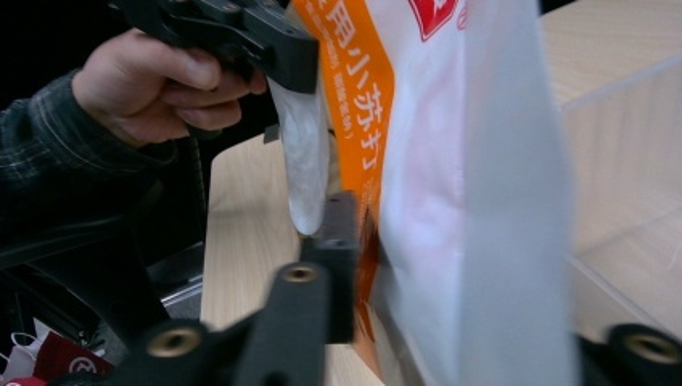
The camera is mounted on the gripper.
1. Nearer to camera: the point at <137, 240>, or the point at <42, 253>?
The point at <42, 253>
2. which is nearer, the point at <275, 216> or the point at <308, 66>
The point at <308, 66>
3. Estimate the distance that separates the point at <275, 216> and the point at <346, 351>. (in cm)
15.3 cm
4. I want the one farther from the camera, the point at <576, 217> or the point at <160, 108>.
The point at <160, 108>
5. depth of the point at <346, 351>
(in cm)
19.7 cm
